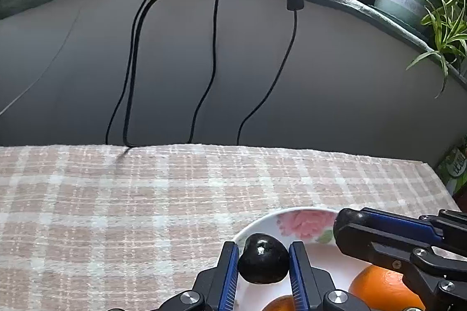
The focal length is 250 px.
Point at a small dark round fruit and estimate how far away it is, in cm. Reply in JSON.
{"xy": [263, 261], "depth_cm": 10.9}
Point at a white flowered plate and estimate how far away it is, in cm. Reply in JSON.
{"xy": [269, 216], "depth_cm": 17.2}
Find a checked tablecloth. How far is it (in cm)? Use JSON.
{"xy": [104, 199], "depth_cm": 17.2}
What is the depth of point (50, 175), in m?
0.16
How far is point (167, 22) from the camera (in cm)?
25.0
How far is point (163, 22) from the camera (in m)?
0.25
